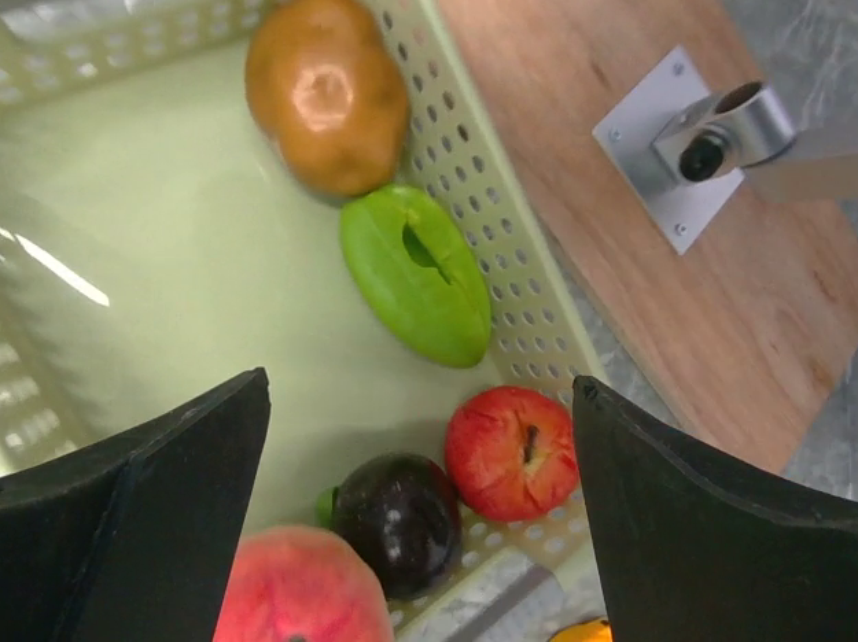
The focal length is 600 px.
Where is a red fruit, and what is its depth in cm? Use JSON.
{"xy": [511, 462], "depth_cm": 26.8}
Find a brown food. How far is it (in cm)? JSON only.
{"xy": [324, 82], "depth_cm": 24.8}
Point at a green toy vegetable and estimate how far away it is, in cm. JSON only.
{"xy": [409, 258], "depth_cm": 27.2}
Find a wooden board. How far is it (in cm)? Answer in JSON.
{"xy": [741, 318], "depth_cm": 40.4}
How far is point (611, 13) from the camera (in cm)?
37.0
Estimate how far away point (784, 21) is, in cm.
45.3
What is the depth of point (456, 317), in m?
0.277
